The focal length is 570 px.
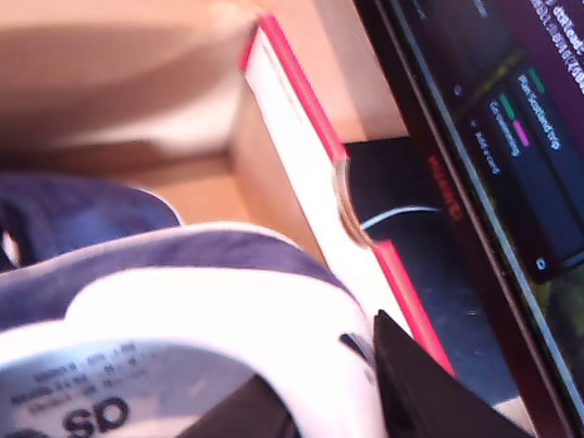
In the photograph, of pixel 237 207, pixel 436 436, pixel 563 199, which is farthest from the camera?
pixel 237 207

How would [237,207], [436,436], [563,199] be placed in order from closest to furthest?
[436,436], [563,199], [237,207]

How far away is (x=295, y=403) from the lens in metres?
0.09

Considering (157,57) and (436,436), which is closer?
(436,436)

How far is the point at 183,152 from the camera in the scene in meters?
0.33

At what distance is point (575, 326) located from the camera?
0.20 metres

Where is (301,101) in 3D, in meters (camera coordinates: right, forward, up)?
(0.004, 0.256, 0.053)

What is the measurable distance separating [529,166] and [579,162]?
22 millimetres

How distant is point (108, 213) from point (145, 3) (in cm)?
9.5

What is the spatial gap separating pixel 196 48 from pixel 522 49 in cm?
14.0

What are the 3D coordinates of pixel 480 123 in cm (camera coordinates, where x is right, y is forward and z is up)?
(7.8, 23.3, 4.0)

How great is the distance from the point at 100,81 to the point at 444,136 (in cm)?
15.4

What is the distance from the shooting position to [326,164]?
0.25m

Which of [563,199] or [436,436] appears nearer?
[436,436]

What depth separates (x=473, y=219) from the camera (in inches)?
9.31

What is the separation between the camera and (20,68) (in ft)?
0.78

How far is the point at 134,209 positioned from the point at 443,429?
0.720 ft

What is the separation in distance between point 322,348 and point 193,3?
21.7 centimetres

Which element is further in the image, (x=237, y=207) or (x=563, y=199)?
(x=237, y=207)

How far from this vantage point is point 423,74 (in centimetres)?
25.9

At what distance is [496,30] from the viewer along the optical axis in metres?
0.22

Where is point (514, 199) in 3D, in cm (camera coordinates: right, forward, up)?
(8.8, 22.0, 0.8)

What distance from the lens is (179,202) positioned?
32.8 cm
